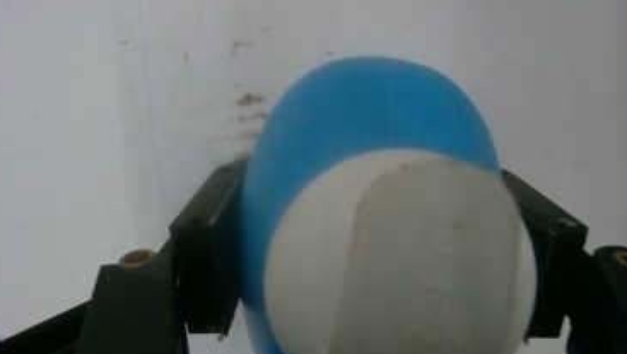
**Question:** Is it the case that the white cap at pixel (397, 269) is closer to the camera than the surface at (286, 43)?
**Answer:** yes

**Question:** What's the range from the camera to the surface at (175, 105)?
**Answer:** Somewhere near 22.9 cm.

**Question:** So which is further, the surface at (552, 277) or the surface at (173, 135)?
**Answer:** the surface at (173, 135)

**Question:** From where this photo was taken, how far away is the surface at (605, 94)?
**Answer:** That's 22.0 cm.

